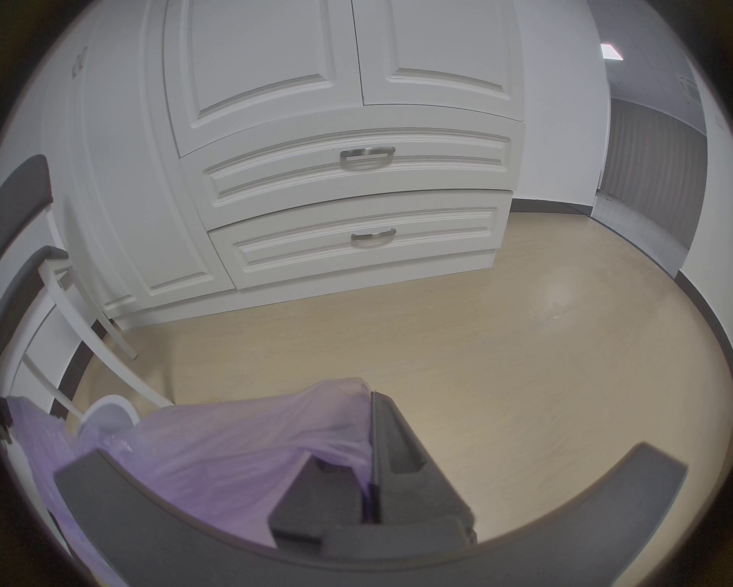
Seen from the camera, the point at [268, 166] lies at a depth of thirty-three centimetres.
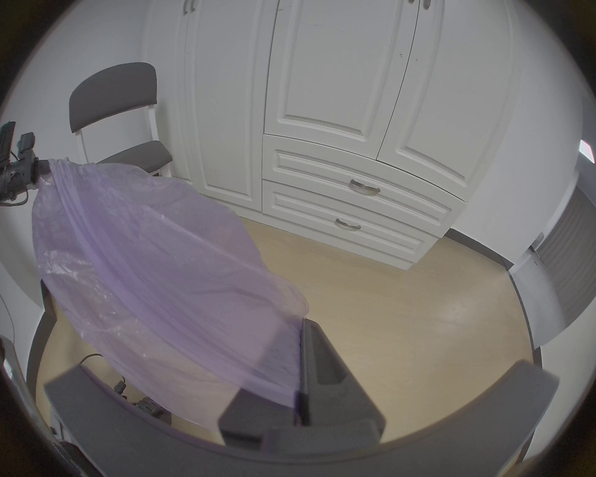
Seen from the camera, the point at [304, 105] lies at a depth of forty-two centimetres.
